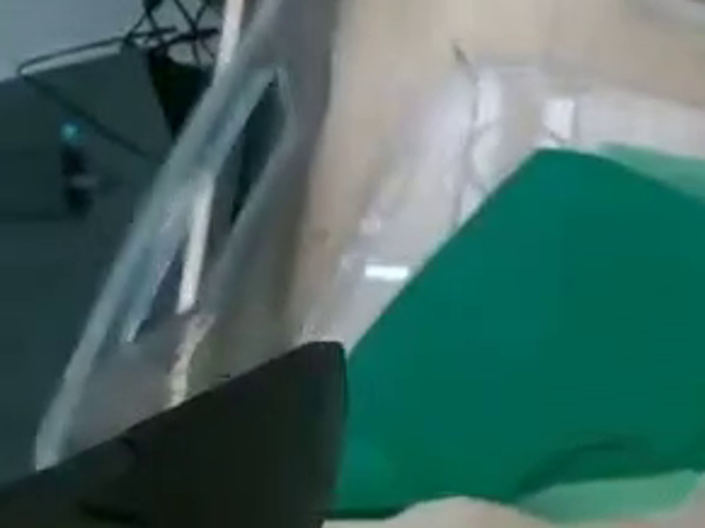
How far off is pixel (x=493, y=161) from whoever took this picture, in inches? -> The camera is 7.9 inches from pixel (x=493, y=161).
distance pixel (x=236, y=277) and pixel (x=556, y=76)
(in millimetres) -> About 101 millimetres.
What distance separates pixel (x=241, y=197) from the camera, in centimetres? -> It's roughly 22.0 centimetres from the lens.
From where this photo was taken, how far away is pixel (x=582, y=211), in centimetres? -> 19.6 centimetres from the camera.
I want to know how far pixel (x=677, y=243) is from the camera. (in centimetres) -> Maybe 19.1 centimetres.
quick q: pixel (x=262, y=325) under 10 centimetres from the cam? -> No.
